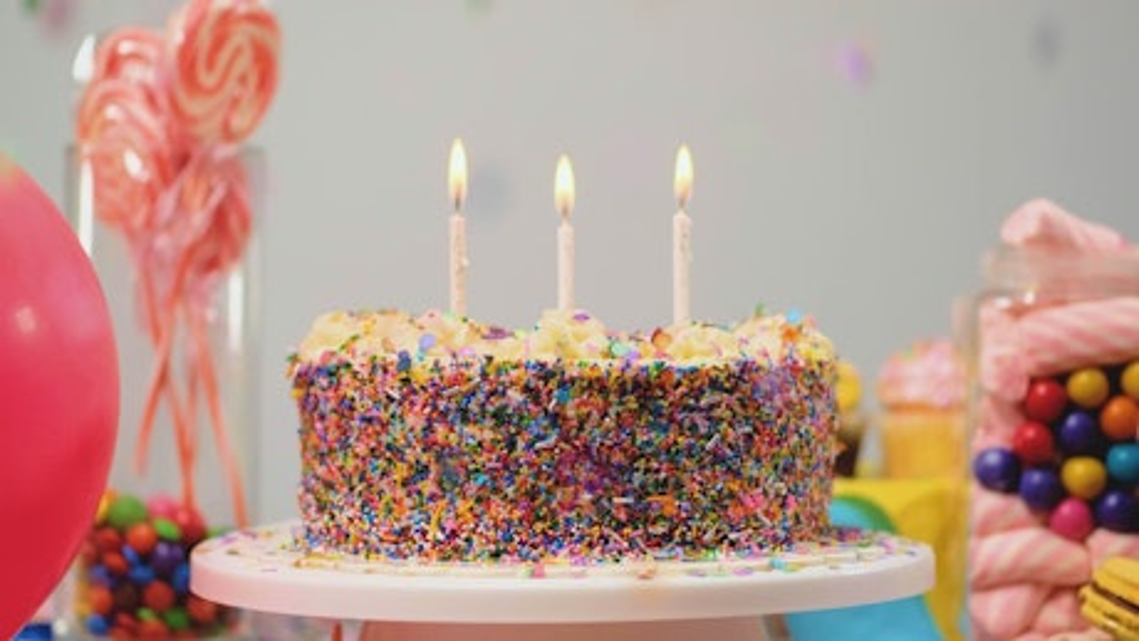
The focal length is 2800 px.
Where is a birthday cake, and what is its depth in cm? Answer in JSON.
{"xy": [560, 439], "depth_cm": 101.0}
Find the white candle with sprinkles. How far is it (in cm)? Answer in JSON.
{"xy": [682, 238], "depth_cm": 108.7}
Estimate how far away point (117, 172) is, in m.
1.32
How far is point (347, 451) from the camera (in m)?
1.05
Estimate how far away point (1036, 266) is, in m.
1.25
